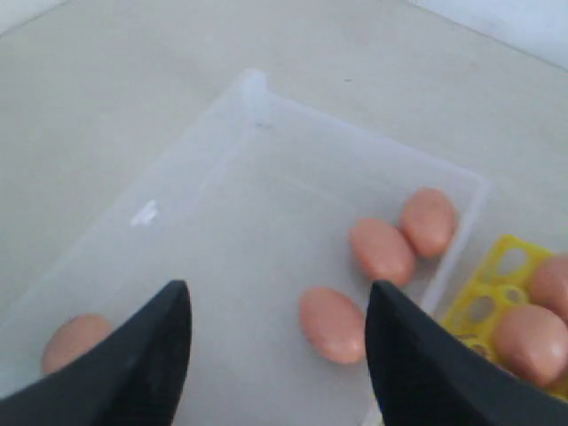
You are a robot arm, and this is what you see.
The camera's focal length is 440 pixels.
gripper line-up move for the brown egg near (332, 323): right 1.4 inches and down 4.5 inches
